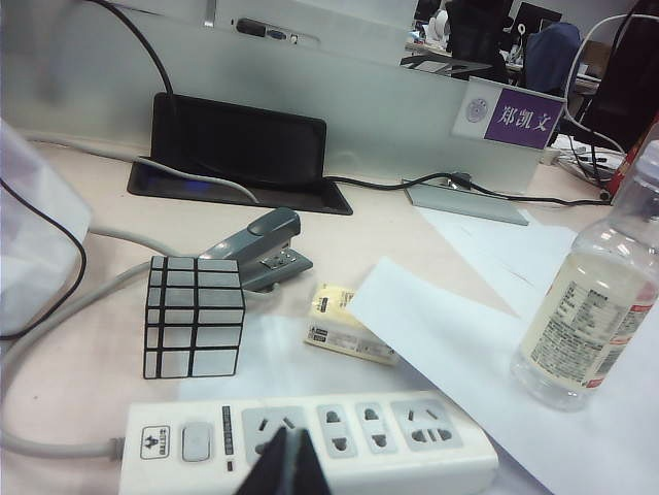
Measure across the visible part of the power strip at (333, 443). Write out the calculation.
Real span ≈ 19.4 cm
Edge pixels: (126, 443), (489, 443)
Span in the image = 489 - 126 = 363 px
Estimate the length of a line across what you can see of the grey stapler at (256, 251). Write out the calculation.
Real span ≈ 5.4 cm
Edge pixels: (245, 229), (272, 283)
Span in the image = sqrt((272 - 245)^2 + (283 - 229)^2) = 60 px
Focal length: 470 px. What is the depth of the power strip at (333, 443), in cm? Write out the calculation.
Distance from the camera = focal length * real span / span in the image = 470 * 19.4 / 363 = 25.1 cm
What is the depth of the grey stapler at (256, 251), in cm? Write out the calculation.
Distance from the camera = focal length * real span / span in the image = 470 * 5.4 / 60 = 42.3 cm
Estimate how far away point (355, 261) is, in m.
0.492
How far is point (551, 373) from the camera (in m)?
0.352
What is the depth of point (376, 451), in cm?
24.8
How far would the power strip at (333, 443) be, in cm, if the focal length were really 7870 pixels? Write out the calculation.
Distance from the camera = focal length * real span / span in the image = 7870 * 19.4 / 363 = 420.6 cm
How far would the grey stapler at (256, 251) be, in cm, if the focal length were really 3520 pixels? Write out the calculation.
Distance from the camera = focal length * real span / span in the image = 3520 * 5.4 / 60 = 316.8 cm
